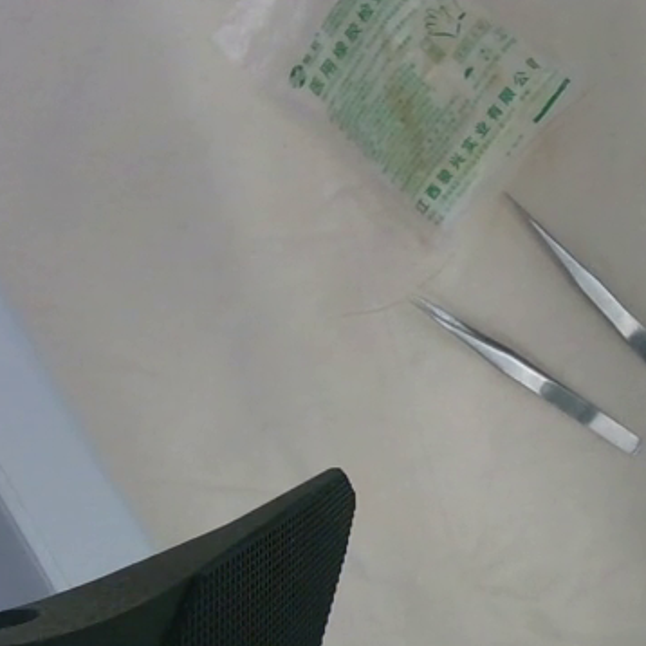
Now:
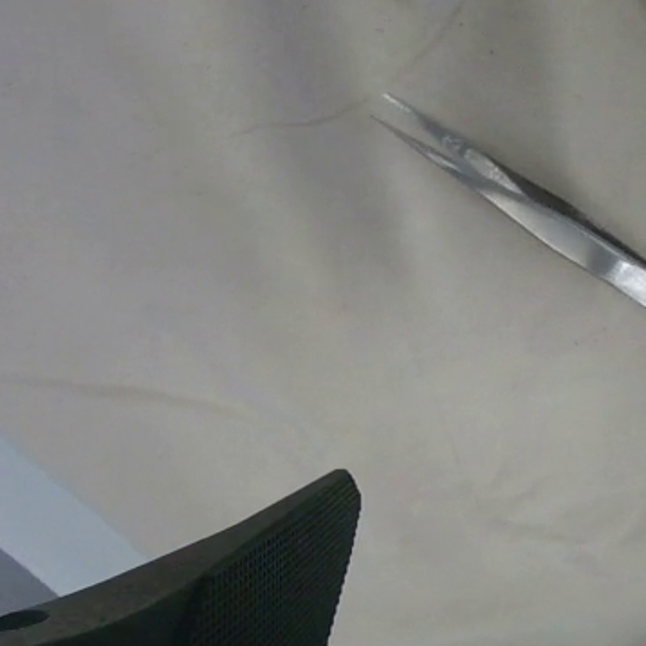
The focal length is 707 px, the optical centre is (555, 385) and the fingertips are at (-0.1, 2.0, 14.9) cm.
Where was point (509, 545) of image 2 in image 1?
[486, 605]
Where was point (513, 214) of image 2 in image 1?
[482, 352]
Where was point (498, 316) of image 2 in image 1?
[475, 421]
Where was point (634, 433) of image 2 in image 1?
[566, 507]
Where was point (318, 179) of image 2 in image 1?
[375, 342]
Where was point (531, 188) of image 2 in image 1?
[489, 340]
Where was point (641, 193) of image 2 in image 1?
[551, 342]
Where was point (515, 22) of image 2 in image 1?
[479, 259]
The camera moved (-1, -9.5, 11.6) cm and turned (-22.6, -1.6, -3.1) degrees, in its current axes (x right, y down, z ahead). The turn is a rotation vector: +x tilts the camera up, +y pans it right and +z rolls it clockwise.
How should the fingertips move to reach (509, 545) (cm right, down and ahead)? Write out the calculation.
In image 1: (486, 605)
Lens distortion: small
With the camera's turn undone = (486, 605) rotated by (22.6, 1.6, 3.1) degrees = (505, 316)
Parallax in y = 316 - 545 = -229 px
Pixels from centre = 316 - 385 = -69 px
Depth = (focal length · move down - pixels from centre · move ahead) / parallax = (707 · (-9.5) - (-69) · 11.6) / (-229) = (-6716.5 - (-800.4)) / (-229) = -5916.1 / (-229) = 25.8 cm
Right of the camera = (x - centre x) · depth / focal length = (509 - 555) · 25.8 / 707 = -1.7 cm
Down from the camera = (y - centre y) · depth / focal length = (545 - 385) · 25.8 / 707 = 5.8 cm
From the fingertips = (right, down, depth) - fingertips = (-1.7, 5.8, 25.8) - (-0.1, 2.0, 14.9) = (-1.6, 3.8, 10.9) cm
Would closing now pinch that exact spot? no
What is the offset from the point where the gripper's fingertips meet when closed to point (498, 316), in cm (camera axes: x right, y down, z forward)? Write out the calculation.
In image 1: (475, 421)
Lens distortion: small
With the camera's turn undone = (475, 421) rotated by (22.6, 1.6, 3.1) degrees = (497, 128)
Parallax in y = 128 - 316 = -188 px
Pixels from centre = 128 - 385 = -257 px
Depth = (focal length · move down - pixels from centre · move ahead) / parallax = (707 · (-9.5) - (-257) · 11.6) / (-188) = (-6716.5 - (-2981.2)) / (-188) = -3735.3 / (-188) = 19.9 cm
Right of the camera = (x - centre x) · depth / focal length = (498 - 555) · 19.9 / 707 = -1.6 cm
Down from the camera = (y - centre y) · depth / focal length = (316 - 385) · 19.9 / 707 = -1.9 cm
From the fingertips = (right, down, depth) - fingertips = (-1.6, -1.9, 19.9) - (-0.1, 2.0, 14.9) = (-1.5, -3.9, 5.0) cm
Would closing now pinch that exact spot? no
